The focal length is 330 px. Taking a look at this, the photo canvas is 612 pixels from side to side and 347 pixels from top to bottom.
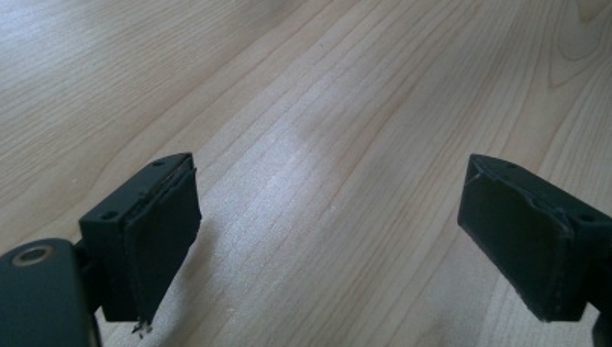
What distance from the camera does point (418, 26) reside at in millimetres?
179

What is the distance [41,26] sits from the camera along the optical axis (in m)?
0.148

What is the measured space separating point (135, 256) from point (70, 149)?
8.4 centimetres

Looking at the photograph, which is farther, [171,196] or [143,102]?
[143,102]

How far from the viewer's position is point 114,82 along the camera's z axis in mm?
139

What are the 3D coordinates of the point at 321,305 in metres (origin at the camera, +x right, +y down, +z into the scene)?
(0.005, 0.044, 0.109)

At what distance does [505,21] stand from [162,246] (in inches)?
8.51

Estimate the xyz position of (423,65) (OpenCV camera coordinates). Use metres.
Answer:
(0.059, -0.054, 0.165)

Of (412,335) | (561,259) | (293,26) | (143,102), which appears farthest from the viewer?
(293,26)

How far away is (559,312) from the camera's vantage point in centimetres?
6.9

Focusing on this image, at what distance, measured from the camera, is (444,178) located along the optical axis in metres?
0.137

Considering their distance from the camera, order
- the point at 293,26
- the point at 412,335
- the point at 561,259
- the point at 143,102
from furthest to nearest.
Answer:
the point at 293,26, the point at 143,102, the point at 412,335, the point at 561,259

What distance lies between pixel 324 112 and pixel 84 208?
3.88 inches

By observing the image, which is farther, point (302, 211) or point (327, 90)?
point (327, 90)

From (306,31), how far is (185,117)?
0.077 metres

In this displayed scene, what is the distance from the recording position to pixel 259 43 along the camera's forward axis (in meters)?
0.159

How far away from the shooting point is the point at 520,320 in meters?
0.114

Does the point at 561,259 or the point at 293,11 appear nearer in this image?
the point at 561,259

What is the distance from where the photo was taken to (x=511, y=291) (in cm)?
11.8

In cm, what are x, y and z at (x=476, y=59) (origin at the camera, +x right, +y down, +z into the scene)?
(9.0, -6.0, 17.3)

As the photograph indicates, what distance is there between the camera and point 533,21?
194 mm

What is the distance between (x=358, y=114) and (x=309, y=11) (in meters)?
0.069

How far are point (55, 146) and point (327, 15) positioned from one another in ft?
0.454
